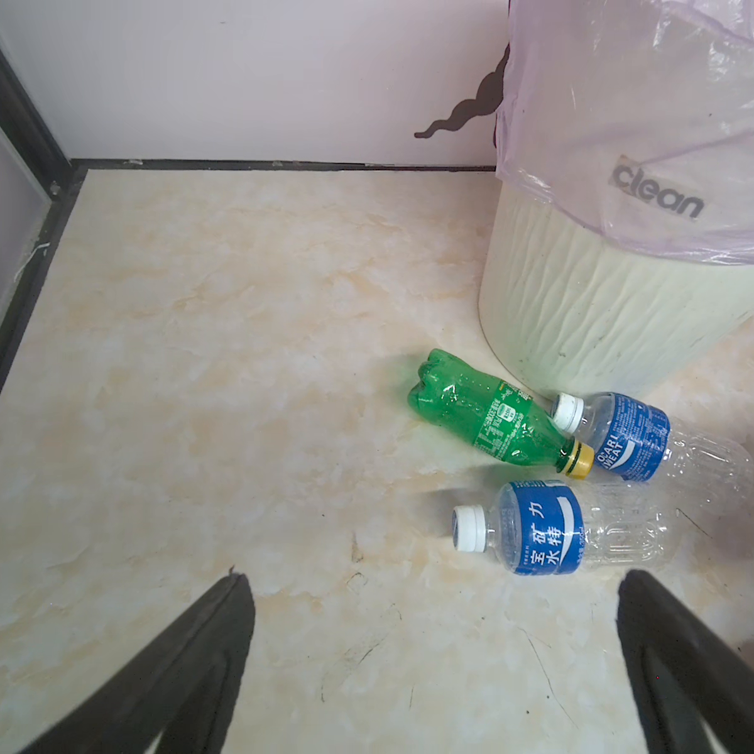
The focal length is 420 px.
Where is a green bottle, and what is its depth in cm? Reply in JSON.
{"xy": [468, 401], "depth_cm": 34.9}
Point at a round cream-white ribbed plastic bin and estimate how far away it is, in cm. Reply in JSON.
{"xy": [597, 318], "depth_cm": 31.2}
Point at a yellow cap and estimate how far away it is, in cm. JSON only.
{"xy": [577, 469], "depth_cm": 34.5}
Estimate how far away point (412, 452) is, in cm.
37.6
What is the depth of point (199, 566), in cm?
31.1
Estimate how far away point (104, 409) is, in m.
0.362
